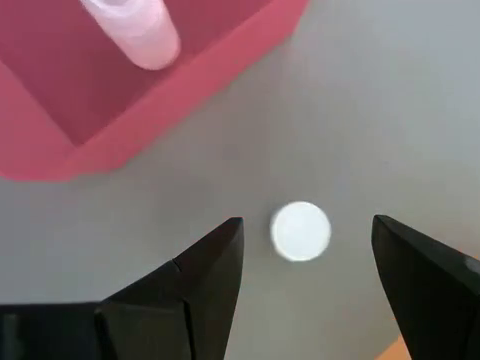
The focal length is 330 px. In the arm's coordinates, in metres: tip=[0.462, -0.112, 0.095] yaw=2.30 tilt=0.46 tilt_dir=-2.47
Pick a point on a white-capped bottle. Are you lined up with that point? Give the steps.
White-capped bottle: pixel (301, 232)
Spot straight below the gripper: (296, 221)
Error right in the image ≈ 0.002 m
Error up in the image ≈ -0.006 m
Image right, in the arm's axes = (cos(yaw), sin(yaw)) = (cos(2.30), sin(2.30)) = (-0.666, 0.746)
Image up, in the arm's axes = (-sin(yaw), cos(yaw)) = (-0.746, -0.666)
Move = error right * image right + error up * image up = 0.002 * (-0.666, 0.746) + (-0.006) * (-0.746, -0.666) = (0.003, 0.005) m
Goal = tip + move = (0.462, -0.112) + (0.003, 0.005) = (0.465, -0.107) m
Distance to move = sqrt(0.003^2 + 0.005^2) = 0.006 m
Lined up (within 0.02 m)? 0.006 < 0.02, so yes
